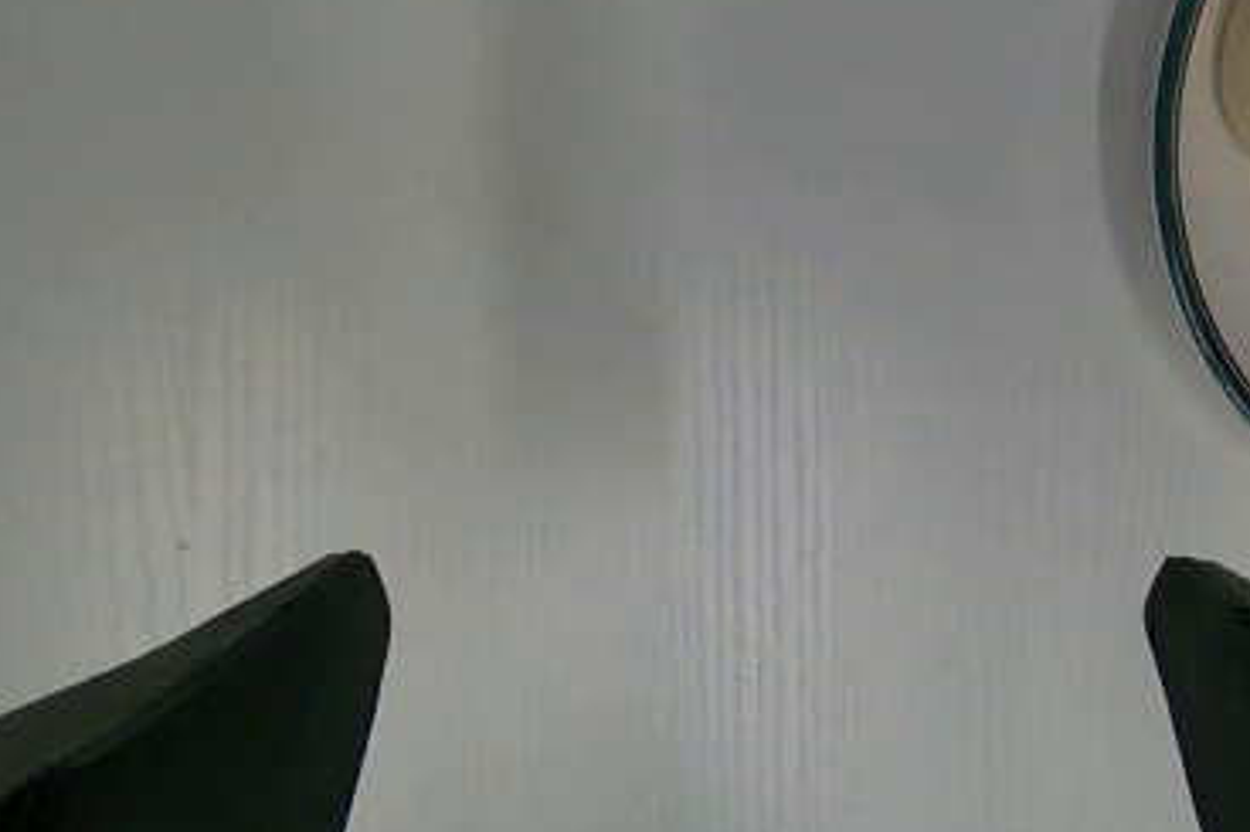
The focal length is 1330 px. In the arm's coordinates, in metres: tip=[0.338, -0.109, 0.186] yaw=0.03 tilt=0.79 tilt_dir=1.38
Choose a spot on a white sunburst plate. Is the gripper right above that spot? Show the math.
White sunburst plate: at (1248, 331)
Going straight down, the gripper lands at: (625, 436)
Error right in the image ≈ 0.156 m
Error up in the image ≈ 0.026 m
Image right, in the arm's axes = (cos(yaw), sin(yaw)) = (cos(0.03), sin(0.03)) = (1.000, 0.030)
Image up, in the arm's axes = (-sin(yaw), cos(yaw)) = (-0.030, 1.000)
Move = error right × image right + error up × image up = 0.156 × (1.000, 0.030) + 0.026 × (-0.030, 1.000) = (0.155, 0.031) m
Goal = tip + move = (0.338, -0.109) + (0.155, 0.031) = (0.493, -0.078) m
Distance to move = √(0.155² + 0.031²) = 0.158 m
Lined up (within 0.02 m)? 0.158 ≥ 0.02, so no
